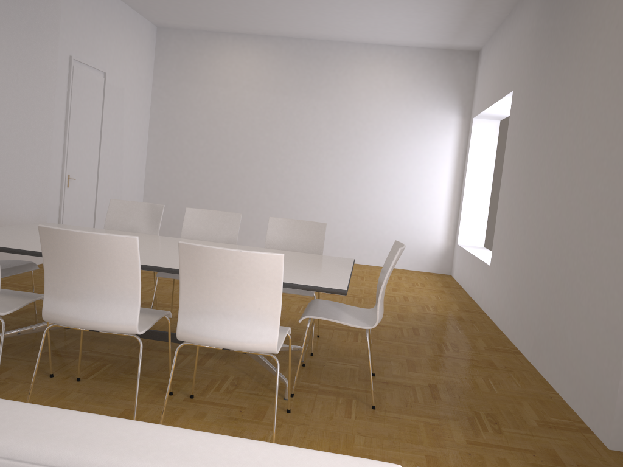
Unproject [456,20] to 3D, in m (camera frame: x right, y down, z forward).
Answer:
(1.87, -2.60, 6.97)

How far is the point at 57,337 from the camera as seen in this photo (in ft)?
12.2

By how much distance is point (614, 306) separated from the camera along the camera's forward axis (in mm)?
2987

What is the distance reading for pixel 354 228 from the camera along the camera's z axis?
871 centimetres

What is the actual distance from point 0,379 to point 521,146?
4.70 m

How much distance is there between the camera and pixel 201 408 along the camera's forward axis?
2.85 metres

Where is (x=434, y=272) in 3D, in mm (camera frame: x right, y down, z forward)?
(1966, 807, 8609)

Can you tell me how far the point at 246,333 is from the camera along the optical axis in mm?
2420

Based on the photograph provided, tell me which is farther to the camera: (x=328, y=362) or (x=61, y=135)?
(x=61, y=135)

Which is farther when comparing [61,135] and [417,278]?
[417,278]

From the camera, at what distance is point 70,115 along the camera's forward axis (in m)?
6.63

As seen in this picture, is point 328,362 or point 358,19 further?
point 358,19

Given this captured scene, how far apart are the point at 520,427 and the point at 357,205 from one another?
5845mm

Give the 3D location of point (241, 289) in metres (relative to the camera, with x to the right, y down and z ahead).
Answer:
(-0.31, 0.30, 2.39)

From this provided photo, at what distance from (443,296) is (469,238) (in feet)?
6.23

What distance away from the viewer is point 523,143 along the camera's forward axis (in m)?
5.21

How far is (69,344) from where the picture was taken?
360 centimetres

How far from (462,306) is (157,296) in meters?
3.40

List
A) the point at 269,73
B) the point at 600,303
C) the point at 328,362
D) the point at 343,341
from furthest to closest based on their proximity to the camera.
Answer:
the point at 269,73 > the point at 343,341 > the point at 328,362 > the point at 600,303

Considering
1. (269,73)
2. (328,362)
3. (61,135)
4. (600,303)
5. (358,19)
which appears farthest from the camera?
(269,73)

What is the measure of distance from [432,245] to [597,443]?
226 inches

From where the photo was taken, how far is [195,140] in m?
8.91

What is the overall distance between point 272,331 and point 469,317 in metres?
3.76
